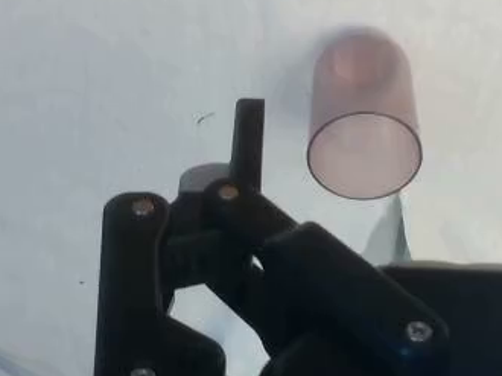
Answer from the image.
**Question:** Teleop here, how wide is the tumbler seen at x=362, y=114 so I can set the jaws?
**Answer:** 62 mm

